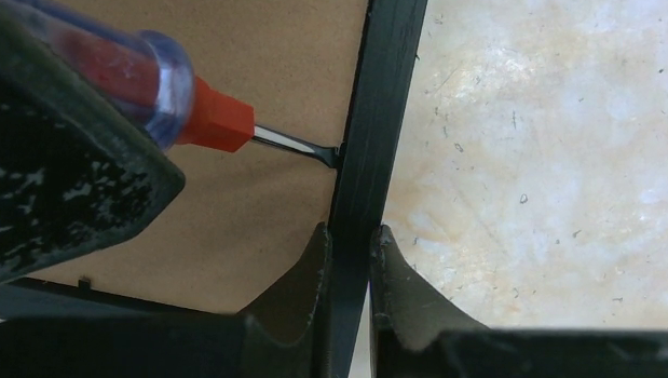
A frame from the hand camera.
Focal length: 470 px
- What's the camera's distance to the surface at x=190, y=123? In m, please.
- 0.078 m.
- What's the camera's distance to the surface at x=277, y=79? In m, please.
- 0.147 m.
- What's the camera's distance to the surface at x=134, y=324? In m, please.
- 0.036 m.
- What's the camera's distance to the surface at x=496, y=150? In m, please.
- 0.151 m.
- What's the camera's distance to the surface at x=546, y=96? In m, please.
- 0.144 m.
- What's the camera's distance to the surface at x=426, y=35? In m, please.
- 0.142 m.
